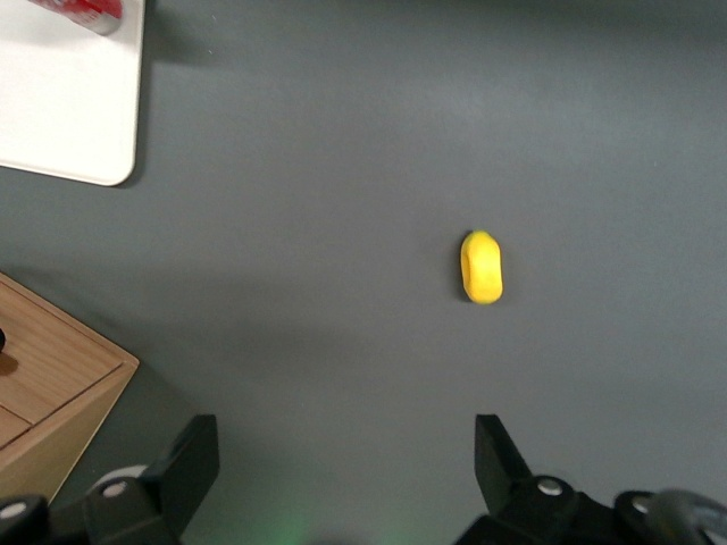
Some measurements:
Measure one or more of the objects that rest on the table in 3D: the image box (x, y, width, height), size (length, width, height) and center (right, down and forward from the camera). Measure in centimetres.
1. yellow object: [461, 230, 42, 74], [7.9, 4.1, 4.6], [13.2, -0.9, 50.5] cm

